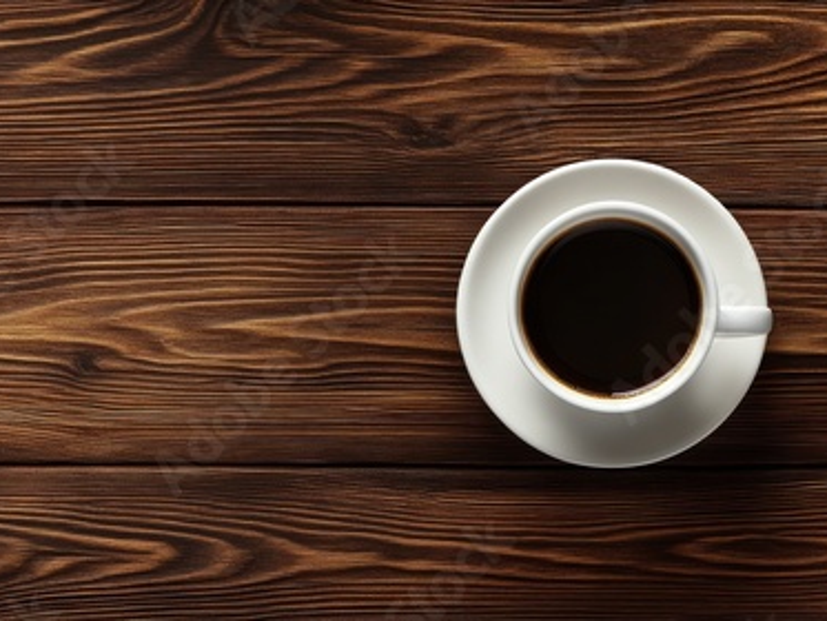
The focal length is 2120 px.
**Quick check: width of the white coffee cup?
[A] 2.3 inches [B] 0.9 inches [C] 3.7 inches [D] 1.4 inches**
C

**Give your best guess for how wide the white saucer is.
[A] 5.9 inches [B] 2.9 inches**
A

**What's the depth of the white saucer in this frame?
[A] 71.3 inches [B] 13.0 inches [C] 40.5 inches [D] 23.0 inches**
C

